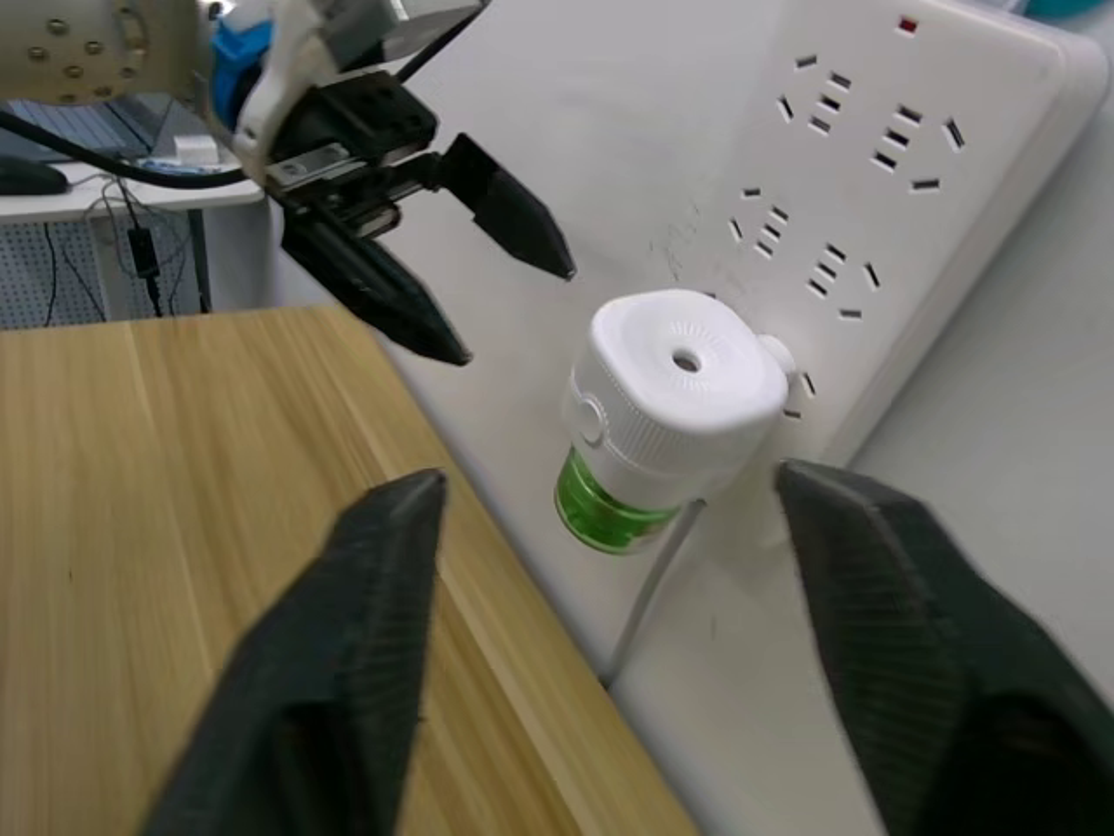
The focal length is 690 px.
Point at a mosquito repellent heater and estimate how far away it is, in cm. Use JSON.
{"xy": [674, 396], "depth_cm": 18.5}
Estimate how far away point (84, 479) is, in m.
0.438
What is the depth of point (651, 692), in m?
0.366
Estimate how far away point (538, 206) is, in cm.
27.2
